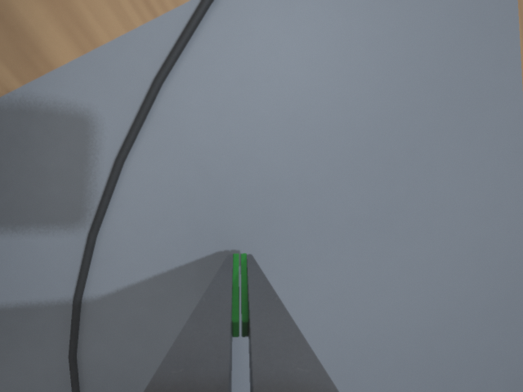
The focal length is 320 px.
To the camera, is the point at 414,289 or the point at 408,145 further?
the point at 414,289

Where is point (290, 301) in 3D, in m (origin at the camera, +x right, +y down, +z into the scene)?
(0.014, 0.052, 0.156)

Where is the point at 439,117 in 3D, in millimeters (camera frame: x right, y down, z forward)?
(76, -34, 142)

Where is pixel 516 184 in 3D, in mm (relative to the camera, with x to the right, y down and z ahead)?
(129, -6, 170)

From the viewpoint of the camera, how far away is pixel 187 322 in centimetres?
9.0

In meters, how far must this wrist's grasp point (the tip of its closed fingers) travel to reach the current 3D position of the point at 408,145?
0.088

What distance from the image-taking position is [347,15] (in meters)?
0.116

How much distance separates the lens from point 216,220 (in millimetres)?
129

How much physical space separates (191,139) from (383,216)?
9.6cm

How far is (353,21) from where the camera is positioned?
0.117 m

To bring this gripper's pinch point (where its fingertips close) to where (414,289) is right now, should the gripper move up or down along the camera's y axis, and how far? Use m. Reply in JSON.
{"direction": "down", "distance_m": 0.024}

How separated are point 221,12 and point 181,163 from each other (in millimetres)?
53

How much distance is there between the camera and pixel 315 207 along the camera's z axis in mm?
140

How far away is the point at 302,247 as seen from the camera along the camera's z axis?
146mm

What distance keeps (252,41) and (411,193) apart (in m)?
0.099

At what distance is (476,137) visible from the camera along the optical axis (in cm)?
15.2

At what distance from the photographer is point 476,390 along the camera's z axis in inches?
9.12

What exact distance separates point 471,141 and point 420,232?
0.048 m

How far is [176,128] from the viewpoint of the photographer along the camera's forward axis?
112 mm

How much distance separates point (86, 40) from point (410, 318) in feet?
0.664

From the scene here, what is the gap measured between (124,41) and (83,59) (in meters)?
0.014
